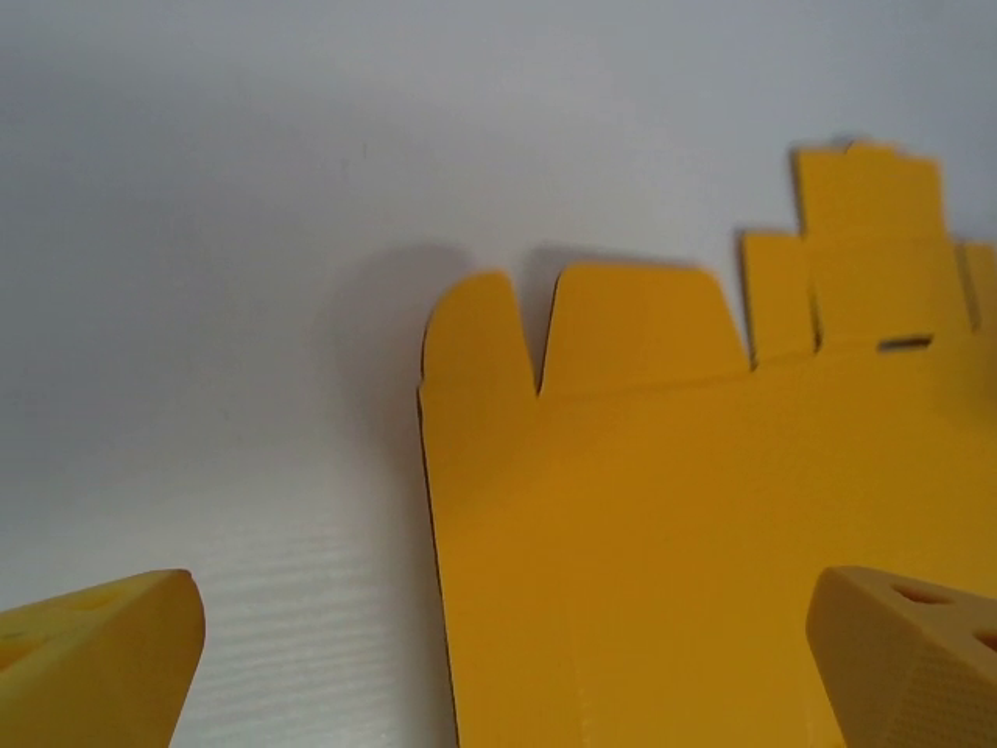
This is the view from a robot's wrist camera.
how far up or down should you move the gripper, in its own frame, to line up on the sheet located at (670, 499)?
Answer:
5.2 centimeters down.
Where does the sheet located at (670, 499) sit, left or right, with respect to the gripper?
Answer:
Right.
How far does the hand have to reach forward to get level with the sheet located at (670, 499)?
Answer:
About 9.3 centimeters.
